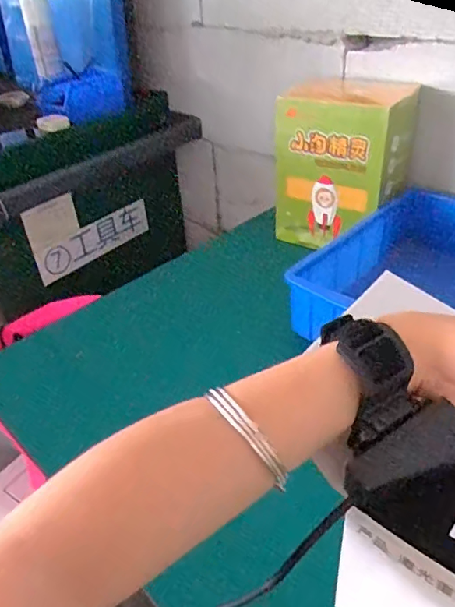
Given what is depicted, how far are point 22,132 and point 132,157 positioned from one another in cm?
22.4

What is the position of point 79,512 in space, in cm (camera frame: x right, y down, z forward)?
(-6.4, 9.0, 21.7)

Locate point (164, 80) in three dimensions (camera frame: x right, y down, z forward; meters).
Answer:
(-0.125, -0.439, 1.005)

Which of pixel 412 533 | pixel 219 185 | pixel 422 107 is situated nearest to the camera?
pixel 412 533

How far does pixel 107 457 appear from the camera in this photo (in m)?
0.226

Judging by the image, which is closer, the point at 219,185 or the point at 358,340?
the point at 358,340

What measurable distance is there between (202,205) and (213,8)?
382 millimetres

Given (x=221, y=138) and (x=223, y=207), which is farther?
(x=223, y=207)

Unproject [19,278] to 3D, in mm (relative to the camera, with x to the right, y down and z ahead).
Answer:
(-376, -45, 913)

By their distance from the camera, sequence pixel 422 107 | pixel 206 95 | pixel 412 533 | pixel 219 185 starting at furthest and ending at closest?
pixel 219 185, pixel 206 95, pixel 422 107, pixel 412 533

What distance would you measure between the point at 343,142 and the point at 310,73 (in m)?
0.193

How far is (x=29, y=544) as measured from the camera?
202 mm

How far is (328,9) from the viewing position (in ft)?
2.331

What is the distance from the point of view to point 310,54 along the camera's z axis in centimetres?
76.0

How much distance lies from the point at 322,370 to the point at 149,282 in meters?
0.510

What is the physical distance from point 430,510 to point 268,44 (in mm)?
751

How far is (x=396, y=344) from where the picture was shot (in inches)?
10.97

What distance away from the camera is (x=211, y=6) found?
0.861 m

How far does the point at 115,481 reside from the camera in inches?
8.86

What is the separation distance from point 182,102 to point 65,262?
1.277 feet

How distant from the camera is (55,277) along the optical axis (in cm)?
95.1

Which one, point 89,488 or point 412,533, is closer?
point 89,488

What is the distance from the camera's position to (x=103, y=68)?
946mm
